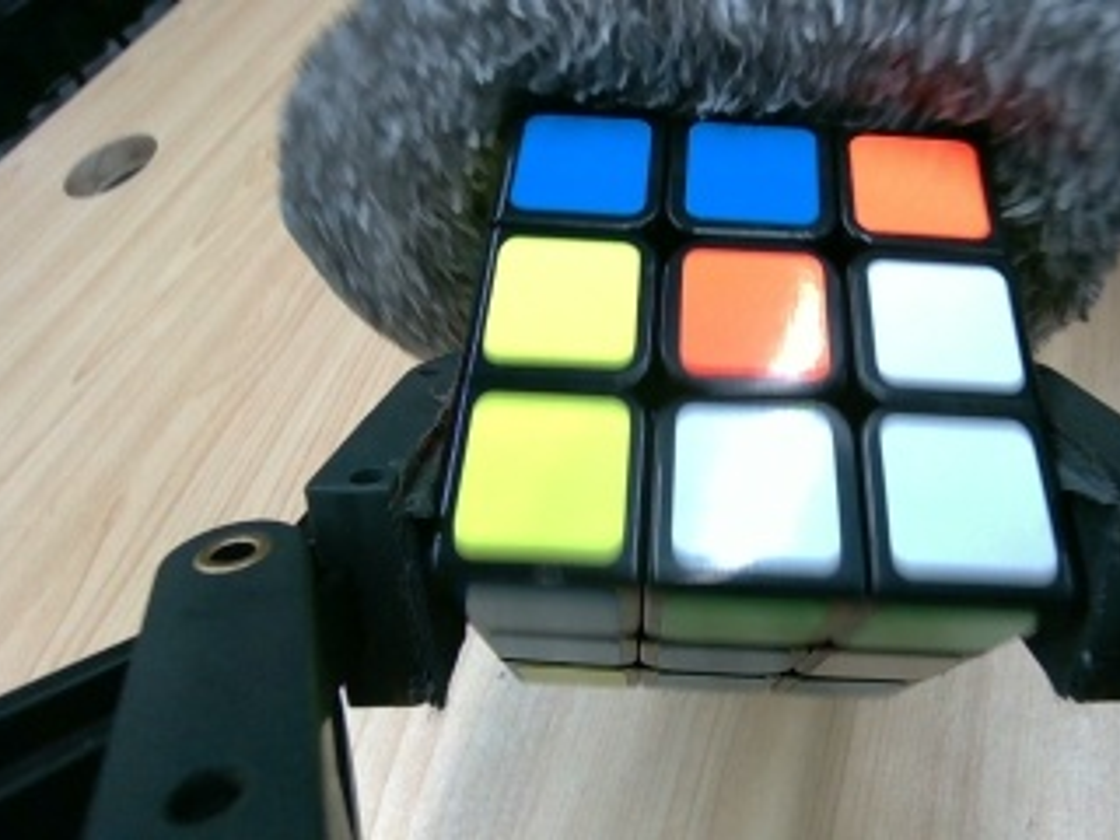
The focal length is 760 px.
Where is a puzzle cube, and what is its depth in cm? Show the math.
Pixel: (750, 516)
Opposite edges: (459, 390), (1039, 424)
Size in pixels = √((1039 - 459)² + (424 - 390)²) = 581 px
True size ≈ 5.9 cm
Depth = focal length · true size / size in pixels = 760 · 5.9 / 581 = 7.7 cm
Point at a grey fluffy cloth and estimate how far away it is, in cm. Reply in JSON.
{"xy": [1111, 89], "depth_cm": 9.5}
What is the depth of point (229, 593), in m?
0.066
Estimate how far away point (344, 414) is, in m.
0.254
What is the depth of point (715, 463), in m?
0.074
